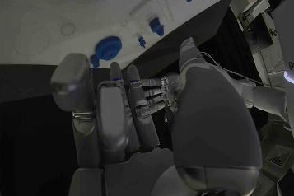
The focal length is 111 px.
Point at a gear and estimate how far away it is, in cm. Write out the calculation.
Location: (107, 48)
Edge pixels: (108, 37), (108, 60)
Apparent size = 60 - 37 = 23 px
True size: about 4.3 cm
Distance from the camera = focal length * true size / apparent size = 111 * 4.3 / 23 = 20.8 cm
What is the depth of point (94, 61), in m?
0.216
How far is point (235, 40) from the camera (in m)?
1.105
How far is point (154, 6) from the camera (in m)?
0.190
